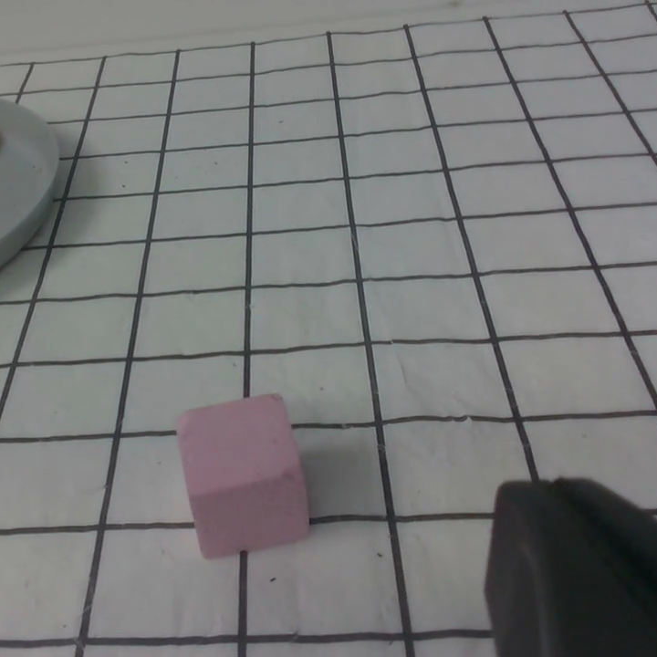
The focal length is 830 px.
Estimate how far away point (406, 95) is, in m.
0.460
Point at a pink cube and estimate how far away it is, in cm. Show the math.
Pixel: (245, 474)
Opposite edges: (228, 401), (259, 548)
Apparent size = √((259 − 228)² + (548 − 401)²) = 150 px
Physical size ≈ 4.8 cm
Distance from the camera = focal length × physical size ÷ apparent size = 830 × 4.8 ÷ 150 = 26.6 cm
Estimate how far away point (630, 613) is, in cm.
8.4
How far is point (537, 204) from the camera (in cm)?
37.7
